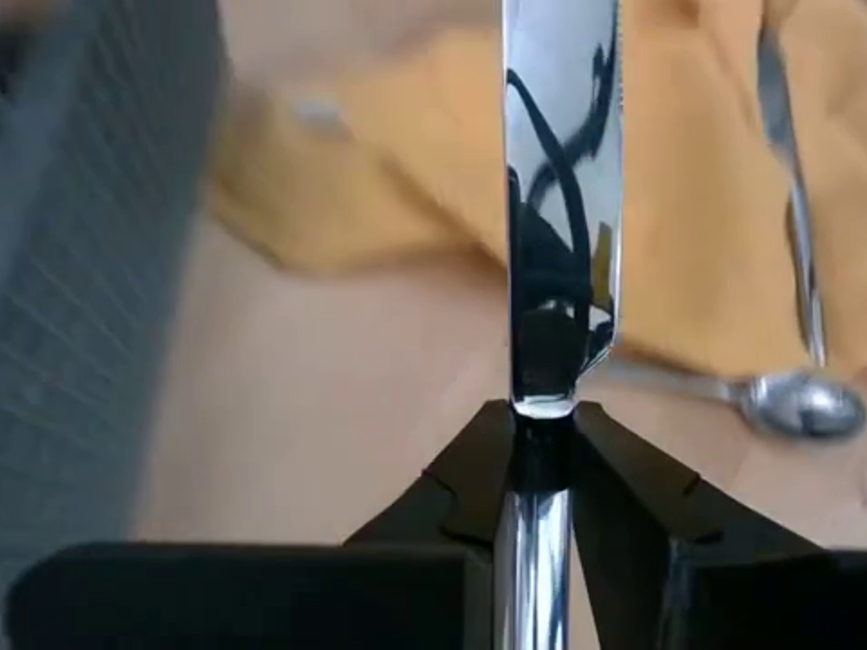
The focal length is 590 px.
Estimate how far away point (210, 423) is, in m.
0.237
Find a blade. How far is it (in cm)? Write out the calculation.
Pixel: (562, 42)
Opposite edges: (508, 208), (622, 208)
Apparent span = 622 − 508 = 114 px
True span ≈ 1.8 cm
Depth = focal length × true span / apparent span = 590 × 1.8 / 114 = 9.3 cm
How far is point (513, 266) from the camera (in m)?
0.094
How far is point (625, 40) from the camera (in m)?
0.355
